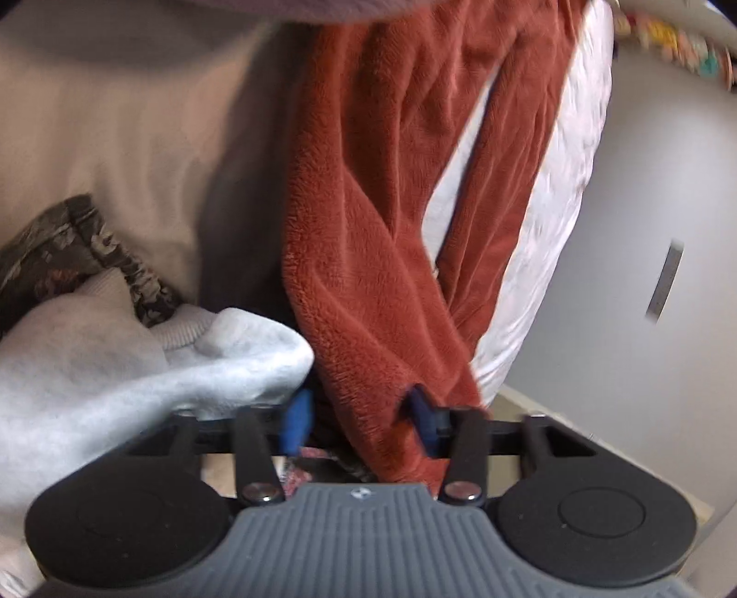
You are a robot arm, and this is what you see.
Is pixel (487, 61) farther from the camera than pixel (480, 232), or is it the other way around?
pixel (480, 232)
What's the camera depth reading for pixel (658, 276)?
4.4 feet
How far off is pixel (563, 414) from whoever took this picture?
5.4 feet
distance from camera to pixel (642, 366)?
4.6 feet
